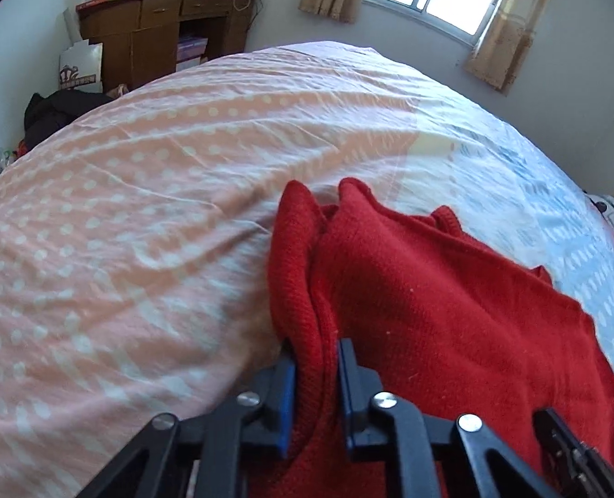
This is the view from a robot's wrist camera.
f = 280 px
<question>How far is pixel (118, 139) from where the picture was taken?</question>
<answer>18.3 cm.</answer>
<question>I'd like the distance from the camera to pixel (446, 243).</question>
<answer>18.3 cm.</answer>
<question>What's the camera depth reading for pixel (349, 362)?</question>
<answer>9.4 cm.</answer>
